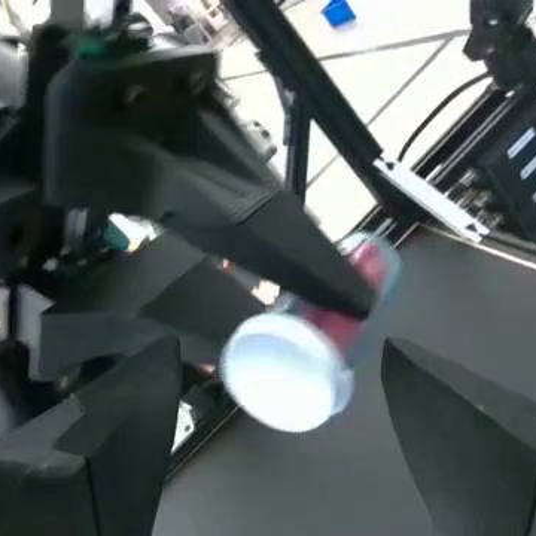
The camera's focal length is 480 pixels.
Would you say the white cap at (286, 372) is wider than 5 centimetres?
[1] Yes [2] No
[2] No
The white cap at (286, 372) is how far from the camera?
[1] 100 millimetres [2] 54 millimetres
[1] 100 millimetres
